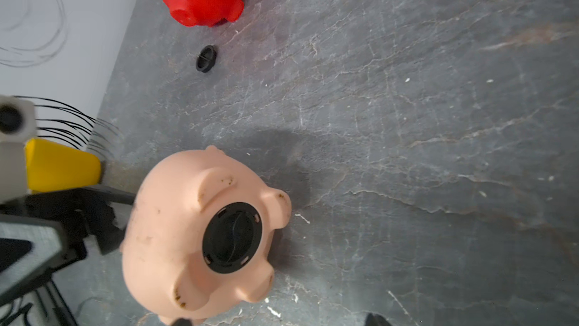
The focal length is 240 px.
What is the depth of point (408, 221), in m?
0.154
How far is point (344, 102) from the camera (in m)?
0.199
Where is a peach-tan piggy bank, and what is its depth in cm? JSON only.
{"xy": [208, 213], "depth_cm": 13.6}
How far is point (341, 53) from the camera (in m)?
0.211
